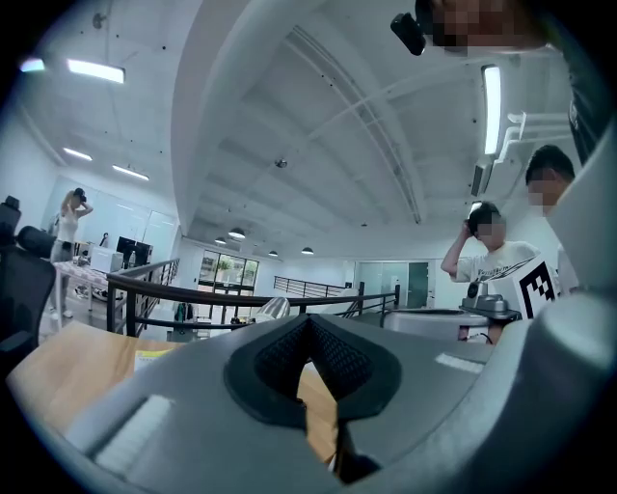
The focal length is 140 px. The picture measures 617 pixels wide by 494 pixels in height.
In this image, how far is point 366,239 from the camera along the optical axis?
564.1cm

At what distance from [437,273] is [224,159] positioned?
730.2cm

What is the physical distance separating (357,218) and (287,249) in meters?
3.81

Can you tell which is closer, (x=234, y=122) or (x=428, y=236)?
(x=234, y=122)

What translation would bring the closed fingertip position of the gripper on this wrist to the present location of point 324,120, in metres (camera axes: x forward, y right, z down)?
(1.867, 0.264, -2.120)

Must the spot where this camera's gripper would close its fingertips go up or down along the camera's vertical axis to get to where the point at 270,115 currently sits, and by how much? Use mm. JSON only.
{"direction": "up", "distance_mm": 2235}

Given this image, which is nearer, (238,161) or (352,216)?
(238,161)

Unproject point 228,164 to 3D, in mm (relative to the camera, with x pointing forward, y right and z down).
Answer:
(3254, -2095, -2097)

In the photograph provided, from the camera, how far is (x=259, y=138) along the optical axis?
2.49 m

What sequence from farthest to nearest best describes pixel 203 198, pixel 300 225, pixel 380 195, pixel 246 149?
pixel 300 225
pixel 203 198
pixel 380 195
pixel 246 149

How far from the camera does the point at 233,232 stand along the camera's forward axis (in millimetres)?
4070

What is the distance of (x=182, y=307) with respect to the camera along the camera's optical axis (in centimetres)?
562.9

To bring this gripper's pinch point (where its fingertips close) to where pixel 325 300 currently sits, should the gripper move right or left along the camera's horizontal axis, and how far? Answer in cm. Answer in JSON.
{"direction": "right", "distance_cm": 18.7}

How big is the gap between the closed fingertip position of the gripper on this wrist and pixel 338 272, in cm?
642.7

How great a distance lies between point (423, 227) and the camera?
4.40 metres

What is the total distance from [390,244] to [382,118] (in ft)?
14.56

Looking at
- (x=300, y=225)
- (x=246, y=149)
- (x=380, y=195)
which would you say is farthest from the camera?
(x=300, y=225)

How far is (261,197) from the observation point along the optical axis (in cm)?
476.3

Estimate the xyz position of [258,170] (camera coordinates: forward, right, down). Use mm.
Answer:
(3471, -1289, -1947)

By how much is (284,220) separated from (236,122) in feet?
14.54

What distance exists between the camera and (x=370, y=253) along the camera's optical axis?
5.44 metres

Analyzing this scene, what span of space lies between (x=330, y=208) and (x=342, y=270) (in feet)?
9.13

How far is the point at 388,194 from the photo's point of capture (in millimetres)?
3632

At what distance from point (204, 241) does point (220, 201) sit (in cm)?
235.4

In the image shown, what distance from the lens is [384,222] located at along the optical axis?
529.7 centimetres

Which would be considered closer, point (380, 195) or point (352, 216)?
point (380, 195)

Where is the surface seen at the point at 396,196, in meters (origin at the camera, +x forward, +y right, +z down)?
(3.644, 2.510, -1.364)
